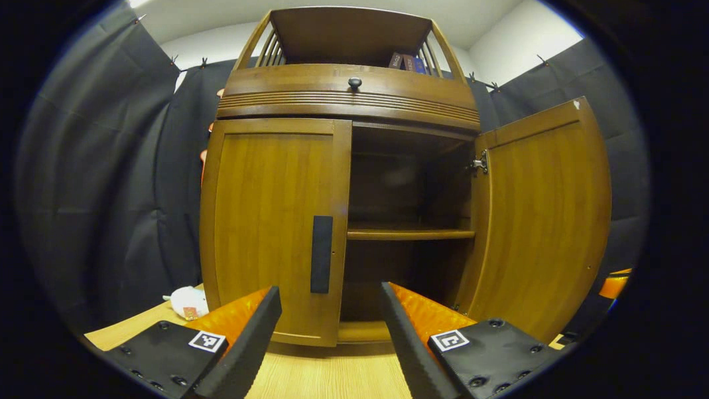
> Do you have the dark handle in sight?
yep
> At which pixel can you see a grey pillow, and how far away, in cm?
not visible
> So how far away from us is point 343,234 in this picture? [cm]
approximately 37.0 centimetres
